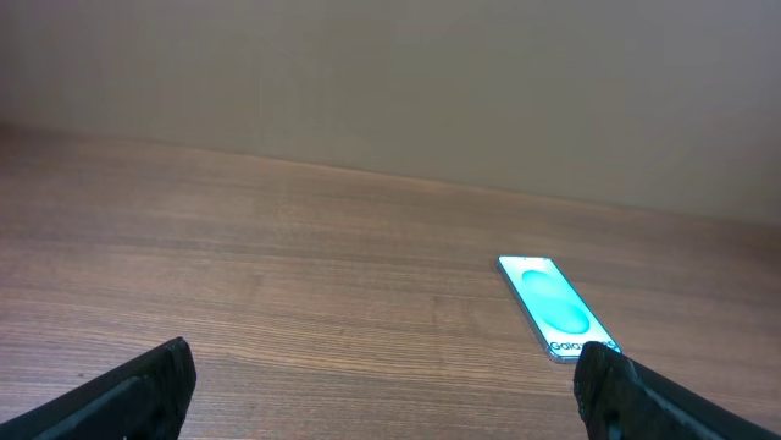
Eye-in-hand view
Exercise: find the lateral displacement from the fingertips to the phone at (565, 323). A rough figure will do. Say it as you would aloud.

sixteen centimetres to the right

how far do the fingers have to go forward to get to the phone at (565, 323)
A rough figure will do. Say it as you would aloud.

twenty-two centimetres

